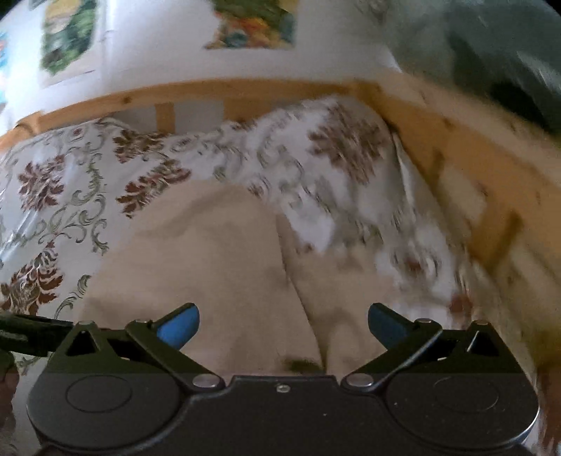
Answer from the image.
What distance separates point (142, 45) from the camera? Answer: 49.6 centimeters
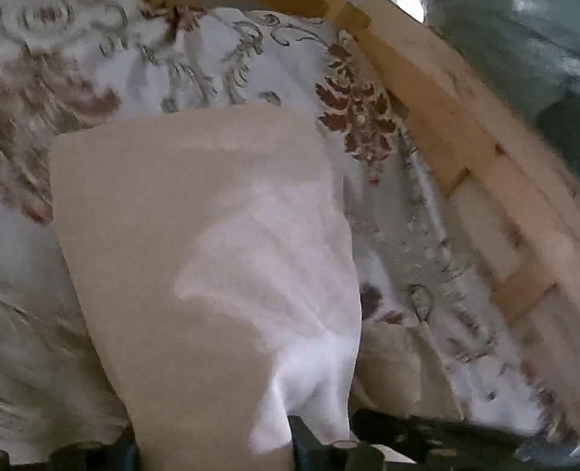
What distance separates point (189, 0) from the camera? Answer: 55.7 centimeters
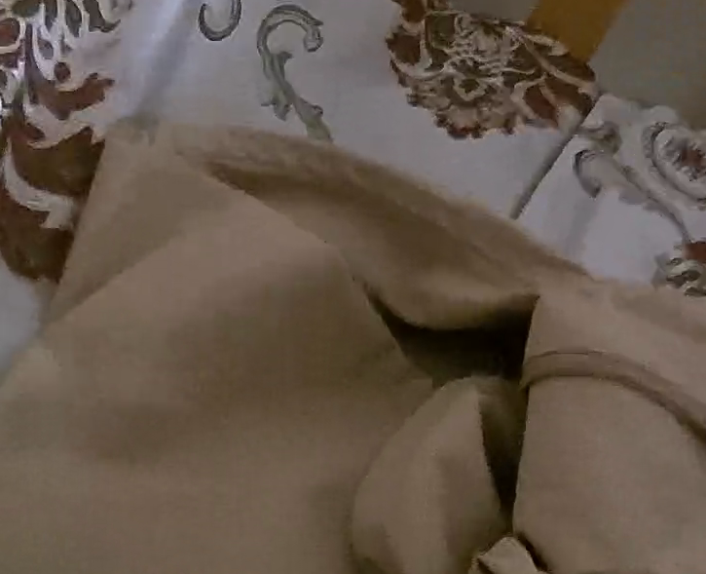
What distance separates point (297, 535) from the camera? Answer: 17.2 centimeters
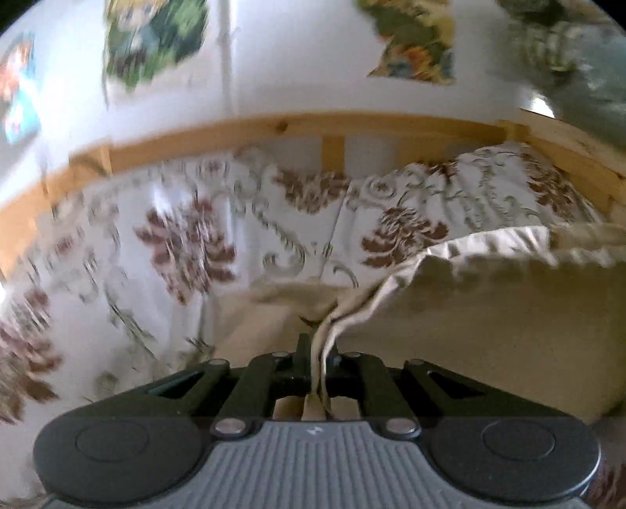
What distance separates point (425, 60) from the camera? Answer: 54.1 centimeters
